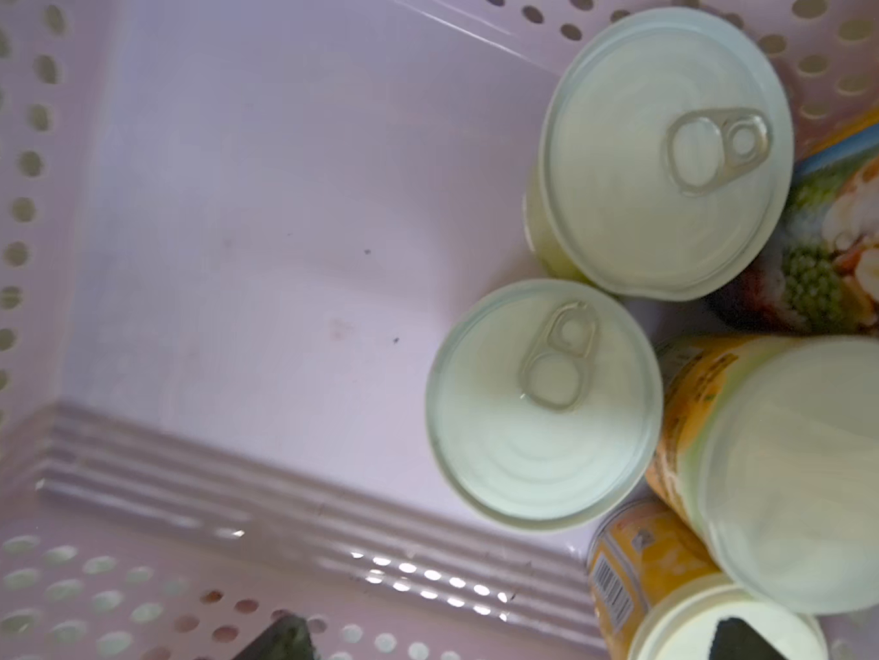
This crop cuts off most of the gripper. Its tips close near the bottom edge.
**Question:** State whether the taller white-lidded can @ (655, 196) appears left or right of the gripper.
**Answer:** Right.

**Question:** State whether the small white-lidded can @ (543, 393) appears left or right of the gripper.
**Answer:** Right.

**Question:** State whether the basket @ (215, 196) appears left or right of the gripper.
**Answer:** Left.

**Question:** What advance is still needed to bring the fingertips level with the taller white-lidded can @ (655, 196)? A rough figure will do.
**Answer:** 8 cm.

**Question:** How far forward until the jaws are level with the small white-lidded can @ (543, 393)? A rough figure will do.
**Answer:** 6 cm.

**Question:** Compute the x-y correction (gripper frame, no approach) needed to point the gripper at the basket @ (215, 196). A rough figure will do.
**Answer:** Left by 12 cm; up by 7 cm.

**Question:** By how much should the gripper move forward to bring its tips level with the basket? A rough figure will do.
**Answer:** 13 cm.

